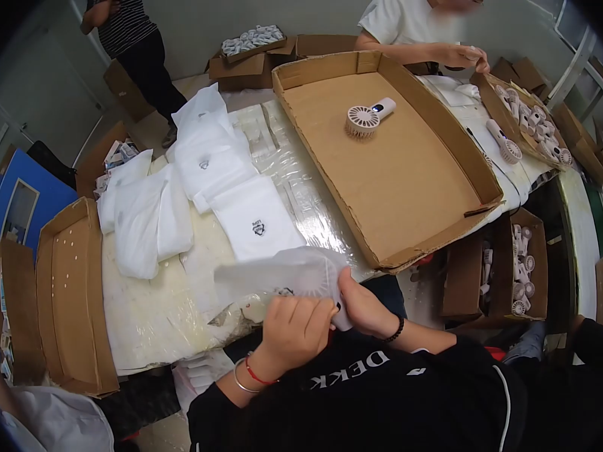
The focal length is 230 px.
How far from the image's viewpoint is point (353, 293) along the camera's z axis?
0.26 m

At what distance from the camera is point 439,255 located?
3.500 ft

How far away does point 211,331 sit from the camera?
1.084 ft

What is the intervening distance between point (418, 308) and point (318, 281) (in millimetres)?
982

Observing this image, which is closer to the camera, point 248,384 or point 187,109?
point 248,384

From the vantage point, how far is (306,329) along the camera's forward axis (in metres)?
0.23

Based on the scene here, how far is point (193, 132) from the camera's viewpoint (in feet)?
1.38

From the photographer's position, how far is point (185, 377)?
2.493ft

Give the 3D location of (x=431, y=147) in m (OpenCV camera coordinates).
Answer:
(0.274, -0.170, 0.413)

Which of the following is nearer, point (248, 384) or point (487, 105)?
point (248, 384)

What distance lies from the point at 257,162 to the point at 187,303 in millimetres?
288

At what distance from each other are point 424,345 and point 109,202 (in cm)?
65.7

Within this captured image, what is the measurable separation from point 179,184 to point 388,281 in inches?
19.64

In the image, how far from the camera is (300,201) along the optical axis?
389 mm

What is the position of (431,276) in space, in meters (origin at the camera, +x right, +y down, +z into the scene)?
(0.668, 0.255, 1.032)

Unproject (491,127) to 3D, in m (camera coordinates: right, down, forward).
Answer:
(0.515, -0.278, 0.427)

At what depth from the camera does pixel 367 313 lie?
0.27 meters

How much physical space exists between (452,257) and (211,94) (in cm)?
104.3

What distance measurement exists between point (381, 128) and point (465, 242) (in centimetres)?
66.9

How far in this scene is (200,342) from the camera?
331 mm

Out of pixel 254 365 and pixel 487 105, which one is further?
pixel 487 105
